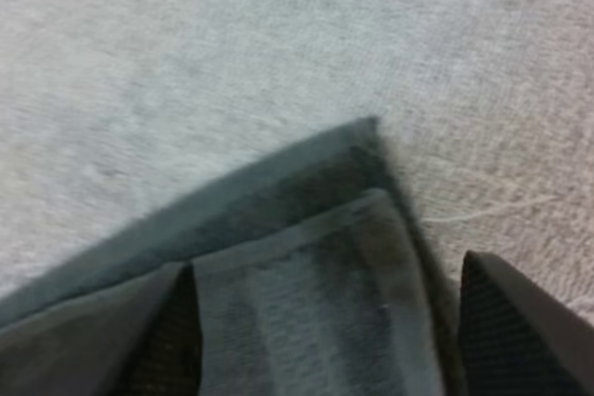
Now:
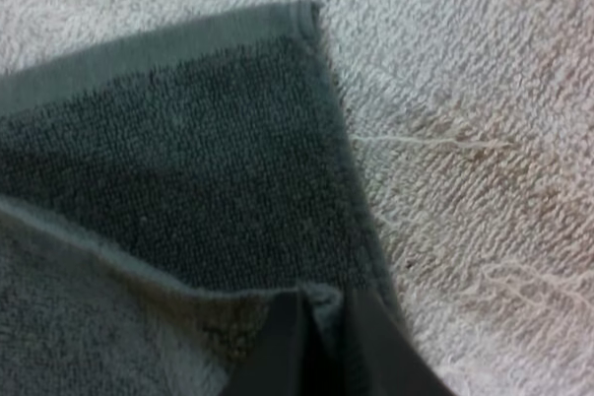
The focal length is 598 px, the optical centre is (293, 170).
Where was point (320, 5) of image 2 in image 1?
[378, 118]
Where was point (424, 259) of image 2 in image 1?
hidden
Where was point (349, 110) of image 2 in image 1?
[417, 194]
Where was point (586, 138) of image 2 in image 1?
out of view
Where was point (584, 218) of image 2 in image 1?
out of view
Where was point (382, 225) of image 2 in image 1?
hidden
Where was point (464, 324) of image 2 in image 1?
hidden
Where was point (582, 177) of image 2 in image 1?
out of view
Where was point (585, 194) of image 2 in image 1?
out of view
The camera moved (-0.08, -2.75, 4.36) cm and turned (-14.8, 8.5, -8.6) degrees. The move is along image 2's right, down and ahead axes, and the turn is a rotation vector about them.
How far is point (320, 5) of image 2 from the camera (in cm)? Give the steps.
Match in image 1: (378, 118)
Lens distortion: small
Corrected for the turn = (378, 118) rotated by (14.8, -8.5, 8.6) degrees = (310, -36)
Shift in y = -36 − 5 = -41 px
Pixels from centre = -36 − 170 = -206 px
Depth = (focal length × move down − pixels from centre × move ahead) ÷ shift = (598 × (-2.75) − (-206) × 4.36) ÷ (-41) = (-1644.5 − (-898.16)) ÷ (-41) = -746.34 ÷ (-41) = 18.2 cm
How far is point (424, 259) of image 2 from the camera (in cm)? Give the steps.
Match in image 1: hidden, so can't triangulate
Depth by eye ≈ 19.6 cm
